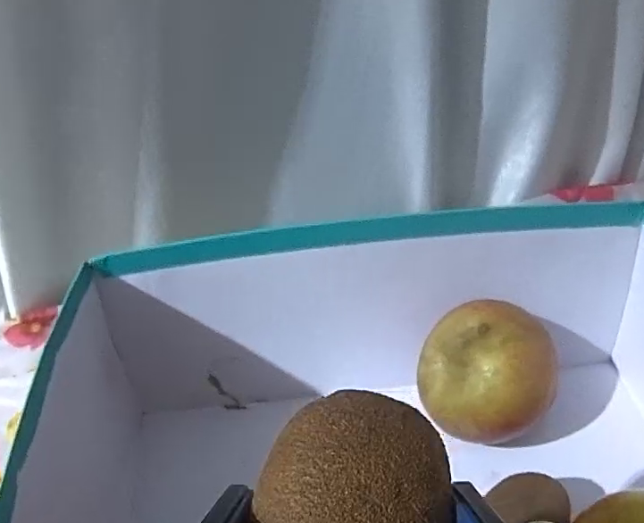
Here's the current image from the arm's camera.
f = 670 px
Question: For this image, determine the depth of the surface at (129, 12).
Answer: ~35.7 cm

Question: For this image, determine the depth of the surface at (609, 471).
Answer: ~30.3 cm

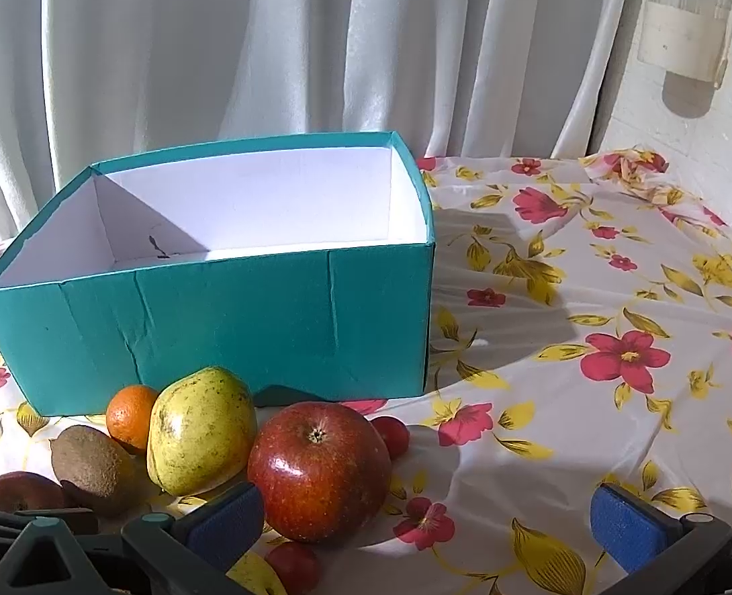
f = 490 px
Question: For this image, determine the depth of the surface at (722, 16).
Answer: ~41.0 cm

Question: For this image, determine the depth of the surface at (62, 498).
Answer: ~21.3 cm

